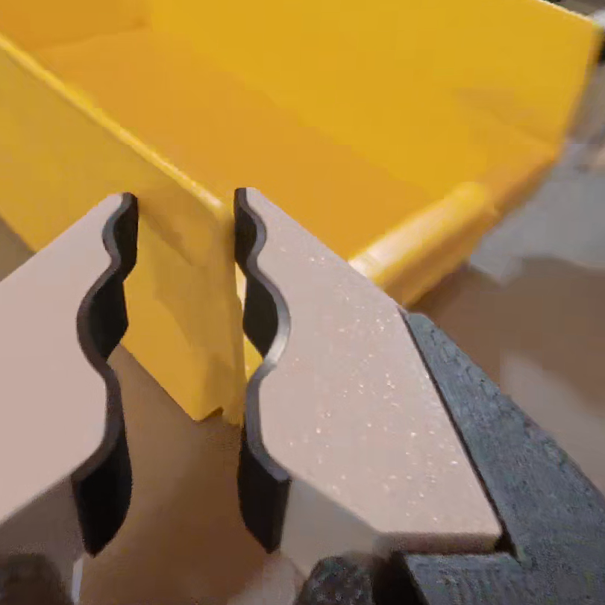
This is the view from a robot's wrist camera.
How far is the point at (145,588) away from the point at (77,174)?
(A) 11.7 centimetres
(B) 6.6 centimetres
(A) 11.7 centimetres
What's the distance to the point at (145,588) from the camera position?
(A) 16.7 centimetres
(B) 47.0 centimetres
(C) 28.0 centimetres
(A) 16.7 centimetres
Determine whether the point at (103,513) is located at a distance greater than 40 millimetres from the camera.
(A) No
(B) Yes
(B) Yes
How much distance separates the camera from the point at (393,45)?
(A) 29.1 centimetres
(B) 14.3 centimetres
(A) 29.1 centimetres
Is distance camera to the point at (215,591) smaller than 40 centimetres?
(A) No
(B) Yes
(B) Yes
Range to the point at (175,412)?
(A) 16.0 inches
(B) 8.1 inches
(B) 8.1 inches
